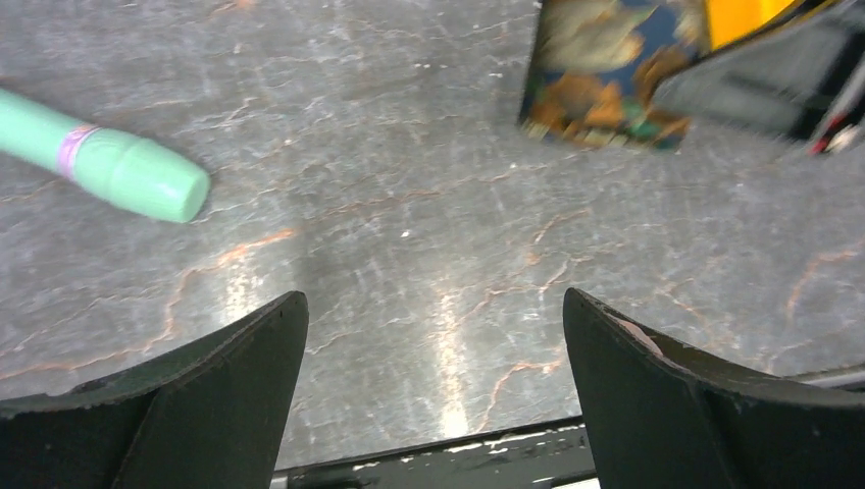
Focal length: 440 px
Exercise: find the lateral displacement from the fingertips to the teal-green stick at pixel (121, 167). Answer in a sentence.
To be in line with the teal-green stick at pixel (121, 167), the fingertips should slide 6.9 in left.
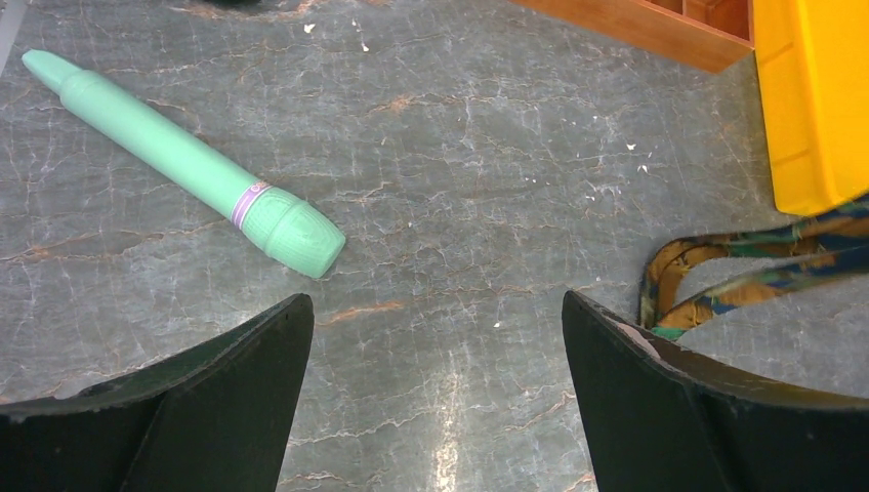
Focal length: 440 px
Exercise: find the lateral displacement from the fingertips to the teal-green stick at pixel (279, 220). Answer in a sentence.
To be in line with the teal-green stick at pixel (279, 220), the fingertips should slide 4.0 in left.
